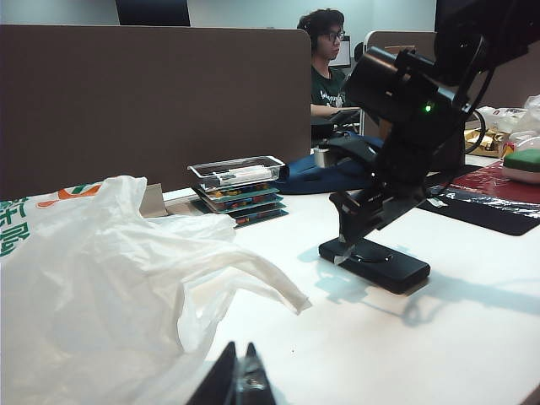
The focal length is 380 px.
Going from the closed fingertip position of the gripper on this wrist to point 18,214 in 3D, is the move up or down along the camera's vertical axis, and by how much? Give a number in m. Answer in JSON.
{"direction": "up", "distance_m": 0.029}

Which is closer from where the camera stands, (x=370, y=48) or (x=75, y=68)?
(x=370, y=48)

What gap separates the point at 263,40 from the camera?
84.9 centimetres

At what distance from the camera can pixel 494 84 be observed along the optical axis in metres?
1.26

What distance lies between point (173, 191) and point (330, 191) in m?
0.34

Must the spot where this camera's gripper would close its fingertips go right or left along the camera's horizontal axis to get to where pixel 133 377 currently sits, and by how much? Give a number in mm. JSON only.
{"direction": "left", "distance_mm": 84}

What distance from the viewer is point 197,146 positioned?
0.83 meters

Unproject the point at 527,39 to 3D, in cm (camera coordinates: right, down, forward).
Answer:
(20.3, -13.4, 31.1)

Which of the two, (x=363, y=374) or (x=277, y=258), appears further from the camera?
(x=277, y=258)

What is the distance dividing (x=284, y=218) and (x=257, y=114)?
0.30 meters

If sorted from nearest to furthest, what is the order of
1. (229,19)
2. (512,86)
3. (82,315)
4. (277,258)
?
(82,315) < (277,258) < (512,86) < (229,19)

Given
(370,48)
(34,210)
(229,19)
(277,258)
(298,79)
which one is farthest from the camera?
(229,19)

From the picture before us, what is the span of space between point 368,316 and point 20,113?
62.7 centimetres

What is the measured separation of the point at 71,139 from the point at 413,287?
616 millimetres

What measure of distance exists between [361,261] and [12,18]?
210.44 inches

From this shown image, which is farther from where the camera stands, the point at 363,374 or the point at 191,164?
the point at 191,164

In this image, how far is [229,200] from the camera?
2.267 feet

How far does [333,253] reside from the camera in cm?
53.1

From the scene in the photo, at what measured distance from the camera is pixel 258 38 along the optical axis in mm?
840

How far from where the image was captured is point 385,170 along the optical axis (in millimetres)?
422

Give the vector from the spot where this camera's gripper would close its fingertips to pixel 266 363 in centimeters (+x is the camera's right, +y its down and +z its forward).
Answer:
(-0.1, 11.3, 26.8)

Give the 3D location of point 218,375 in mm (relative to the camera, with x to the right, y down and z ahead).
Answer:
(-13, 37, 84)

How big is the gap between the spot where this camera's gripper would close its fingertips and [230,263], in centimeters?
15.8

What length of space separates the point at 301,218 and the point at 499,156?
0.69m

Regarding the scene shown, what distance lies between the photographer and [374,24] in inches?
179.01

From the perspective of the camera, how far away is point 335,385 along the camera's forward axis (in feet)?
1.09

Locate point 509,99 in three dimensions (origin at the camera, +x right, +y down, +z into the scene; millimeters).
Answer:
(780, -351, 1294)
